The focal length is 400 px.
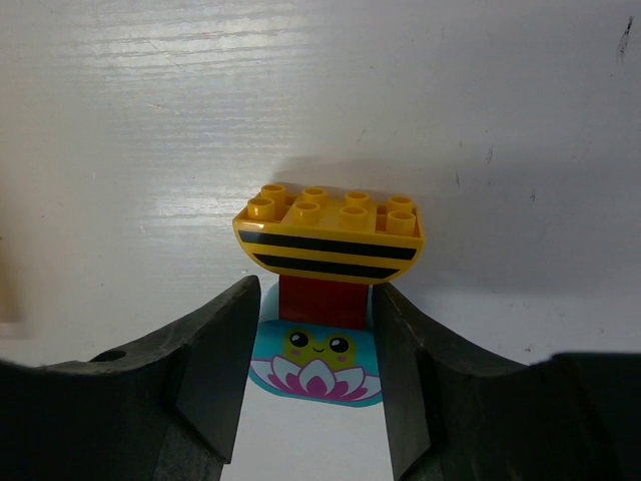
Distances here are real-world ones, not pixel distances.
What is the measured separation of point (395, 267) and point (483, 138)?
5.6cm

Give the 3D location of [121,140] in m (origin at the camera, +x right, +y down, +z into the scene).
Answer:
(-0.083, -0.039, 0.157)

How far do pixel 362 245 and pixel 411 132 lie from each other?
0.05 meters

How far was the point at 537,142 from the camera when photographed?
0.445ft

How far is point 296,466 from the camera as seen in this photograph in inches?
8.77

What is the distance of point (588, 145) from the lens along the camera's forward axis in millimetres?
134

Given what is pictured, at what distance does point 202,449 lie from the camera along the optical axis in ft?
0.28

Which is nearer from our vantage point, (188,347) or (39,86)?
(188,347)

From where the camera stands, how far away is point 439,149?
0.464 feet

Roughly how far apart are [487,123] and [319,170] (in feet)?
0.20

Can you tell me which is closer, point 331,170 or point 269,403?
point 331,170

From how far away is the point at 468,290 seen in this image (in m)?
0.16

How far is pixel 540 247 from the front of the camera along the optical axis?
15.1cm

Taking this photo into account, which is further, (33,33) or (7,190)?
(7,190)

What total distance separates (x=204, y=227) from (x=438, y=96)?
106 mm

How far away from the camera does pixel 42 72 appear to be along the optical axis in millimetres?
150

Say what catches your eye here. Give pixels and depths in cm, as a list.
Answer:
- yellow black-striped brick (331,235): 12.5 cm
- red brick (323,301): 14.1 cm
- light blue frog-print brick (315,366): 14.6 cm

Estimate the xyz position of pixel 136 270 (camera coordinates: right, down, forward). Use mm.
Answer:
(-89, 15, 182)
